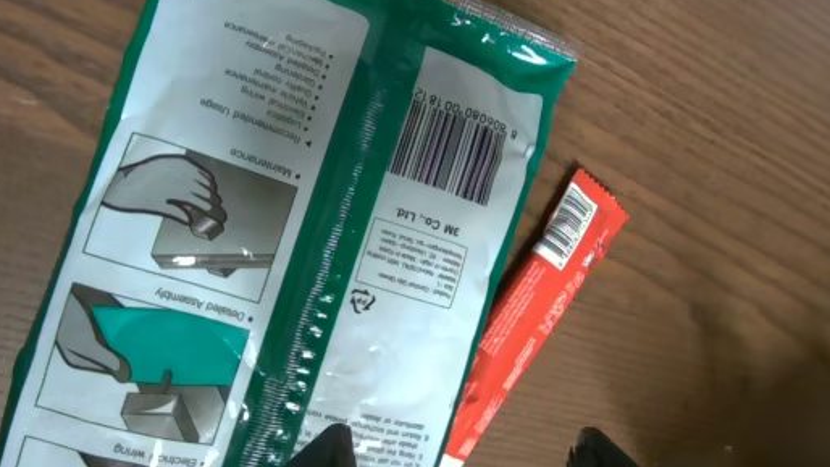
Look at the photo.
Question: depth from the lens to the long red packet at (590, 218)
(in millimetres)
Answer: It's 215 millimetres away.

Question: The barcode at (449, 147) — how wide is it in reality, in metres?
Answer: 0.037 metres, roughly.

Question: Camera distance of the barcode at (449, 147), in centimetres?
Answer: About 18.3 centimetres.

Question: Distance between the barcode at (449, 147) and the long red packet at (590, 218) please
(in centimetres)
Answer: I get 6.9 centimetres.

